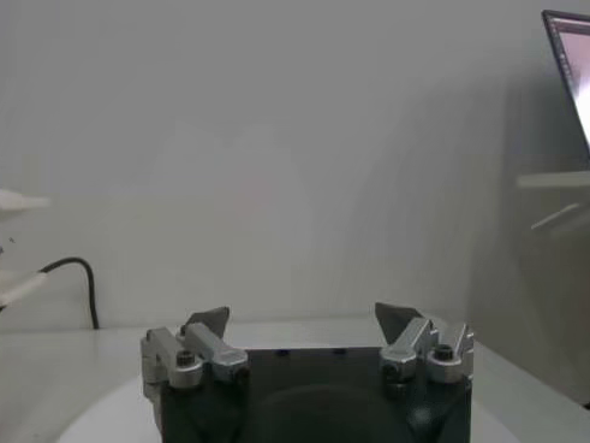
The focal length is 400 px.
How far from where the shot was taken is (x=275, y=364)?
0.158 meters

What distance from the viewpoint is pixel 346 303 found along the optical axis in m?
0.608

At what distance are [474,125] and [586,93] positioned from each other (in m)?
0.143

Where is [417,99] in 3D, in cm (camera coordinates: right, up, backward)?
(18.3, 18.2, -59.4)

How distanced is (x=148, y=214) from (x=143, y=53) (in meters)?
0.216

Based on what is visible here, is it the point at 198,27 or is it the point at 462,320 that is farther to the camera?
the point at 462,320

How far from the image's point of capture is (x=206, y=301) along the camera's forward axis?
1.887 ft

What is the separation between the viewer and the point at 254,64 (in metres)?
0.553

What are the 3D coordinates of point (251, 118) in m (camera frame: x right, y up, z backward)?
(-0.061, 0.144, -0.560)

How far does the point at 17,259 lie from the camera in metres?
0.532

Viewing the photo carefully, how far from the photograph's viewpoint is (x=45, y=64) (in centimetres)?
51.5

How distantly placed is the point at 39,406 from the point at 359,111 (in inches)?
20.40

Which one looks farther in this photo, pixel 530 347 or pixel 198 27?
pixel 530 347

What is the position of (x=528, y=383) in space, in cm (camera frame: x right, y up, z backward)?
(23.7, -16.4, -39.6)

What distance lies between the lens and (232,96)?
55.3 cm

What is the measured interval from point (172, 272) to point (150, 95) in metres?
0.245

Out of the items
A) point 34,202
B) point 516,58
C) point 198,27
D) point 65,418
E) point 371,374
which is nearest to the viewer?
point 371,374

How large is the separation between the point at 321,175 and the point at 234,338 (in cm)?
25.9

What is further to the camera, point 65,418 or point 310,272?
point 310,272

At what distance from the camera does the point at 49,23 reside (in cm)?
51.1

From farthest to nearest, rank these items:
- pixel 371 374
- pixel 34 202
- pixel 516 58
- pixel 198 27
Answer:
pixel 516 58 > pixel 198 27 > pixel 34 202 > pixel 371 374

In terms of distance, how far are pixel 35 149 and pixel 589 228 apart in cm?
72.9

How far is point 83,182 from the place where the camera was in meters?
0.535
